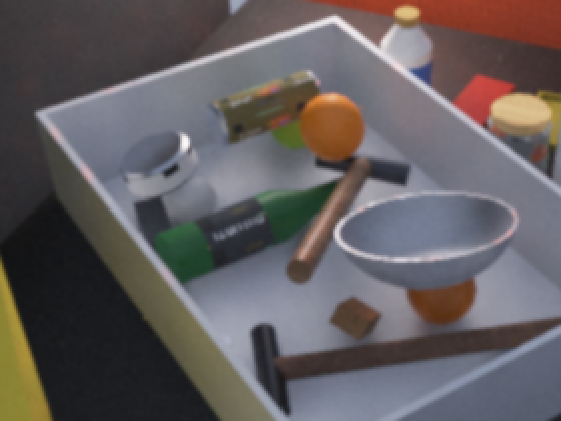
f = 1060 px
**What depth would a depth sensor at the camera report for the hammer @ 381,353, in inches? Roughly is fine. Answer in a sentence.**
The hammer @ 381,353 is at a depth of 41in.

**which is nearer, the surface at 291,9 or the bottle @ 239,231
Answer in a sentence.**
Between the surface at 291,9 and the bottle @ 239,231, the lens is nearest to the bottle @ 239,231.

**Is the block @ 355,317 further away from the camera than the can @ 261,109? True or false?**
false

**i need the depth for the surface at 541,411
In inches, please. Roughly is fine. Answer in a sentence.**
The estimated depth of the surface at 541,411 from the camera is 38in.

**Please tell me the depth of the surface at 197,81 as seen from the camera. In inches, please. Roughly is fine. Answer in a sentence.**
The z-distance from the camera to the surface at 197,81 is 52in.

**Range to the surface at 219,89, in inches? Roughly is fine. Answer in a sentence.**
The estimated depth of the surface at 219,89 from the camera is 53in.

